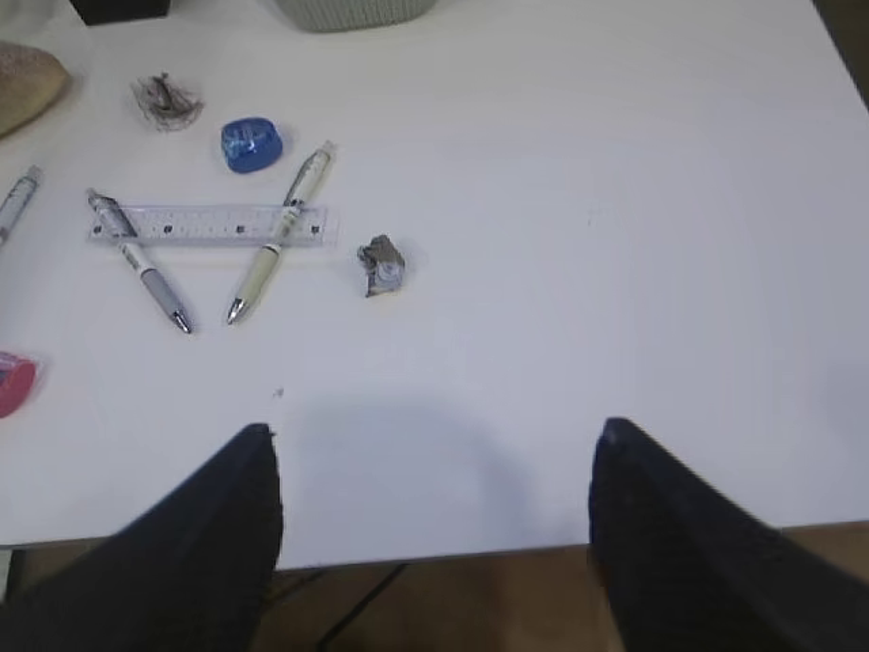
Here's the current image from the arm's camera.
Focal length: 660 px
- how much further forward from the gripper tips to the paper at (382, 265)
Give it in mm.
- 265 mm.
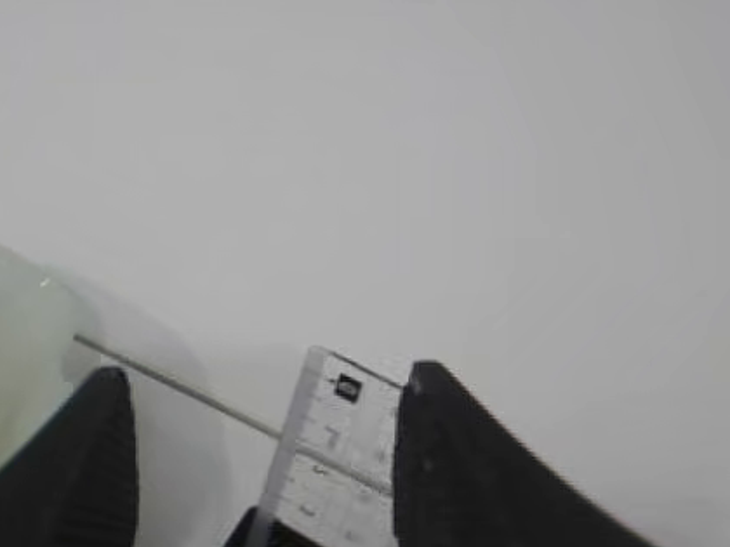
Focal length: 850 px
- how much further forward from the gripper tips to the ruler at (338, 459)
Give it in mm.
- 36 mm.
